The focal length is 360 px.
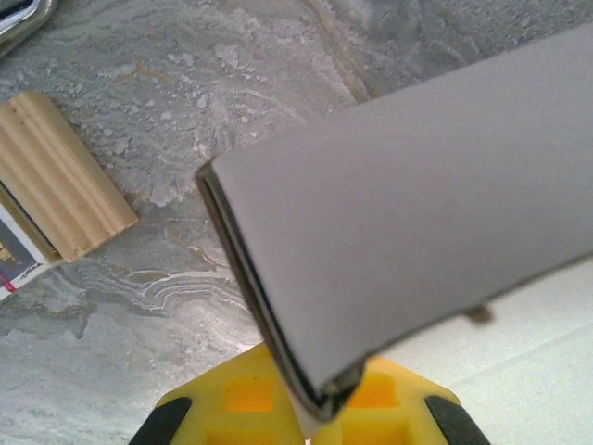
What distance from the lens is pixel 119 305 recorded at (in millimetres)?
160

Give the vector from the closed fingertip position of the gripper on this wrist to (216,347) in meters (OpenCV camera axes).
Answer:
(-0.040, 0.022, 0.074)

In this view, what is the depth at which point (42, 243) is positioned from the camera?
0.138 m

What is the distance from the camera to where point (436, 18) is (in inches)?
5.79

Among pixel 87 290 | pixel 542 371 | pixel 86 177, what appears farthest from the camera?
pixel 542 371

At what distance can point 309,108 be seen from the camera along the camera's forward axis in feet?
0.494

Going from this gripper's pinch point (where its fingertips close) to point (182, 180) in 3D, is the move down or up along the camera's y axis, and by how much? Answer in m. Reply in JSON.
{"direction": "up", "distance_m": 0.053}

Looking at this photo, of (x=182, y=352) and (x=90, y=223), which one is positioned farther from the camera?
(x=182, y=352)

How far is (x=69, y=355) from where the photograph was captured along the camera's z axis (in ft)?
0.535

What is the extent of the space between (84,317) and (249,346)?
74 mm

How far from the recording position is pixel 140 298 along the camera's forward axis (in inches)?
6.32

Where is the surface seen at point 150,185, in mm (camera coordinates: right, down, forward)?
(-63, -16, 152)

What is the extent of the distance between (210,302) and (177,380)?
42 millimetres

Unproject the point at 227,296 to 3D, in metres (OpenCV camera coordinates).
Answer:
(-0.033, 0.033, 0.163)

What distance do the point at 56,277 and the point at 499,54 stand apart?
0.693 feet

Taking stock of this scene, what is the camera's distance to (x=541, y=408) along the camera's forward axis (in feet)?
0.603

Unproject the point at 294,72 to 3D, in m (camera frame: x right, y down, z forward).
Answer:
(-0.003, -0.061, 0.148)

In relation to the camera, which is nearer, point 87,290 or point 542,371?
point 87,290

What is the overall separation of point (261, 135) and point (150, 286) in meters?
0.082

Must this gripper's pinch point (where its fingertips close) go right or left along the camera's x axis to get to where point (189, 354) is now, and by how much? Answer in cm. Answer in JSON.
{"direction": "left", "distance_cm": 5.3}

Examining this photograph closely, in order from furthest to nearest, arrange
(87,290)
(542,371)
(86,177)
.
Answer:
(542,371)
(87,290)
(86,177)

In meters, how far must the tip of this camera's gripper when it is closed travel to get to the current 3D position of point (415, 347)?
0.096

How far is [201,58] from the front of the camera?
14.4 cm

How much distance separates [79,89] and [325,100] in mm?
99

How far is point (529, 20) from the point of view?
149 mm

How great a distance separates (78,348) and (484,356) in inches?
7.52
